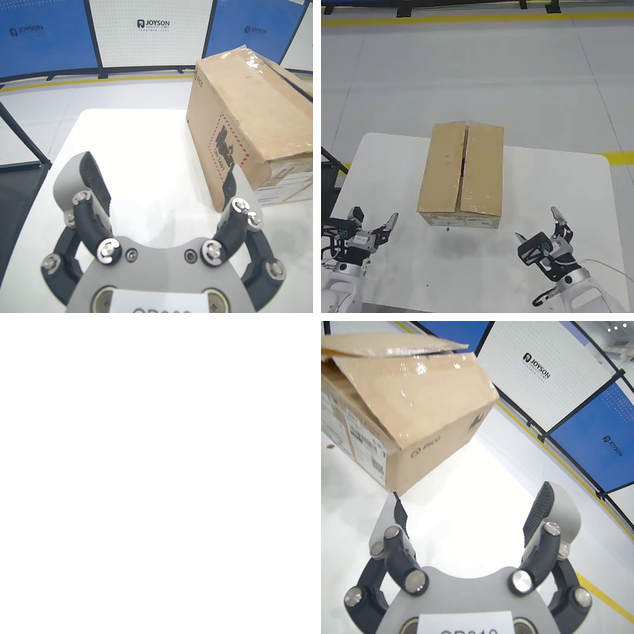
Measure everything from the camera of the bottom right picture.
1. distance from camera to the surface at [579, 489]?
2.16 m.
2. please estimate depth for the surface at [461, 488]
0.38 m.
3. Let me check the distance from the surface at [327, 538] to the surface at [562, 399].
2.41 m.
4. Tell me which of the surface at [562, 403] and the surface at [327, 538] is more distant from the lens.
The surface at [562, 403].
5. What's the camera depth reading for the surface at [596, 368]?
1.51 m.
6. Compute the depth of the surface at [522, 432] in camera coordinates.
2.03 m.
